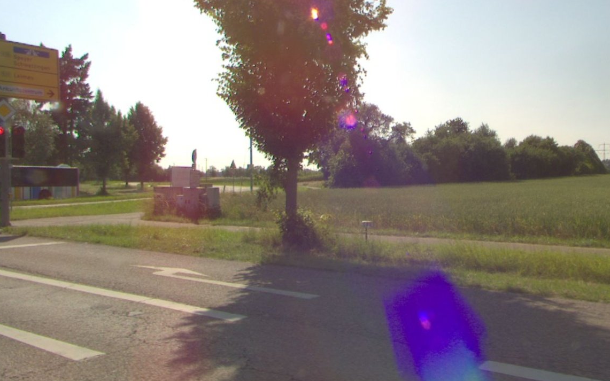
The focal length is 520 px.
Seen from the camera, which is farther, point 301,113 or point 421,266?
point 301,113

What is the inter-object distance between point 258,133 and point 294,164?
1.15 m

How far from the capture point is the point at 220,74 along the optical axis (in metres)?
13.2

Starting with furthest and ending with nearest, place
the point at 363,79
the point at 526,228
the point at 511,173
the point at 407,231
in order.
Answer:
1. the point at 511,173
2. the point at 407,231
3. the point at 526,228
4. the point at 363,79

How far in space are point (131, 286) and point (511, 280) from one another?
19.5 feet

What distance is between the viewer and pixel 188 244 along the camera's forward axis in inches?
535

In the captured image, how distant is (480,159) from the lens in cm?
6193

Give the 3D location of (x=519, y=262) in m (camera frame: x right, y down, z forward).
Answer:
(4.15, 1.35, 9.70)

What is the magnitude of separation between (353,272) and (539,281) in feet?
10.5

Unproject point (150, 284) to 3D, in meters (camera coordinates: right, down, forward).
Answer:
(-2.33, 1.39, 8.51)

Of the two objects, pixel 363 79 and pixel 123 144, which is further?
pixel 123 144

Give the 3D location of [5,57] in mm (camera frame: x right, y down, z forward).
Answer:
(-10769, -4672, 20820)

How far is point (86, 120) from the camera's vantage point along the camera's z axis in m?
68.3

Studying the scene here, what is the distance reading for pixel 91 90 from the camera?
75.3 m

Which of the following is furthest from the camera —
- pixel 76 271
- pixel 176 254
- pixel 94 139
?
pixel 94 139

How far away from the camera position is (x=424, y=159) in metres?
57.0

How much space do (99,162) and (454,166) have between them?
41.9m

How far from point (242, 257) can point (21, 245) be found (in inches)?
249

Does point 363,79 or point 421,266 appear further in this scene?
point 363,79

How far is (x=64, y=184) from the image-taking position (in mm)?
47572

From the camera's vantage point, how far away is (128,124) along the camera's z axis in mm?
69692

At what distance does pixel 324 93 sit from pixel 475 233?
630 cm

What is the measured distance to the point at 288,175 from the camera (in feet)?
43.9
